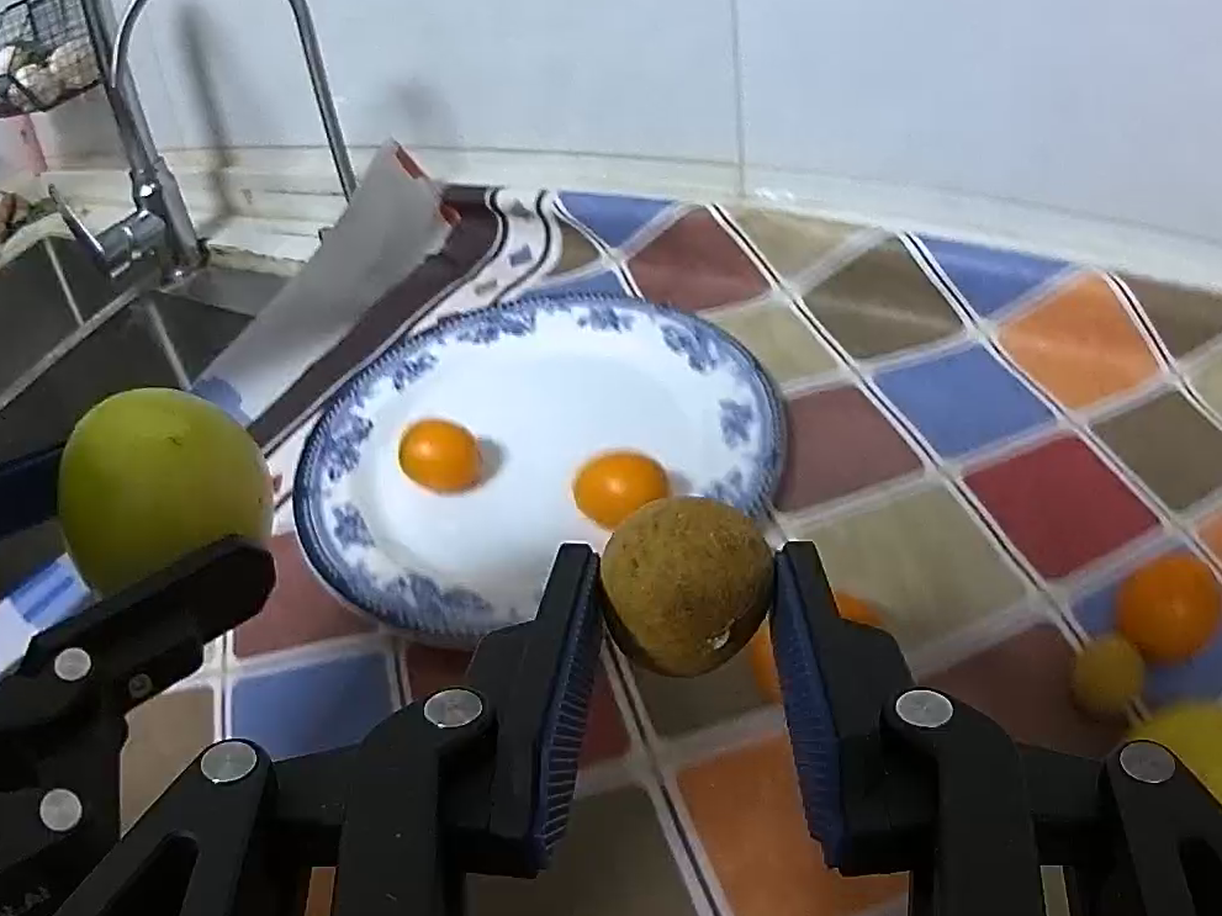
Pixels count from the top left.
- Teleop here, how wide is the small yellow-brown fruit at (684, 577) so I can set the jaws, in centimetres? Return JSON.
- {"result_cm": 2.6}
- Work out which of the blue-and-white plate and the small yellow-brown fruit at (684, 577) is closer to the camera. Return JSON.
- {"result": "small yellow-brown fruit"}
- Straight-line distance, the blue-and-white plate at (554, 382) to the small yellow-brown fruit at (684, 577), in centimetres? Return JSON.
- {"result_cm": 26.8}
